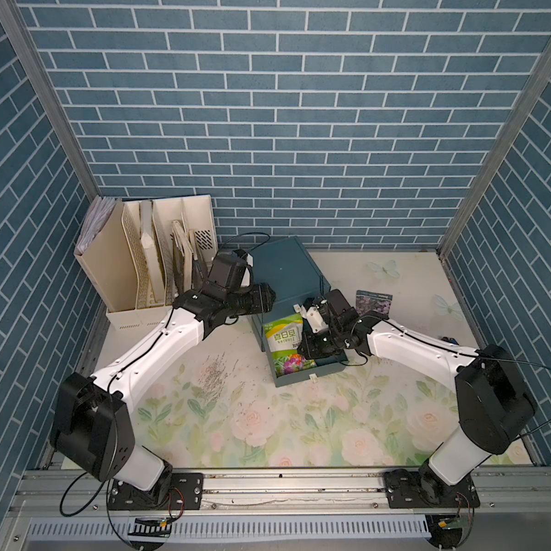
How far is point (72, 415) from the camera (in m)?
0.434
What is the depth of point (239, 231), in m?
1.210
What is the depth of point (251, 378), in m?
0.929
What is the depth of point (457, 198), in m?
1.116
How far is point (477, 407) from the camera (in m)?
0.457
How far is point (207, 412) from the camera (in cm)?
86.9
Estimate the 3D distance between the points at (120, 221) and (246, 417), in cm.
62.6
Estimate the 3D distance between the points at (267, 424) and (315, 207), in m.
0.683
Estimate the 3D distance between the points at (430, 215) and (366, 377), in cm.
61.2
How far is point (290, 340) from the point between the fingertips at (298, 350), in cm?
3.4
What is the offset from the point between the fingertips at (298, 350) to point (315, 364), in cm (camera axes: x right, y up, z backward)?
3.9, -2.9, 3.3
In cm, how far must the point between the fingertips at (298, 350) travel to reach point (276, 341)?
6.3
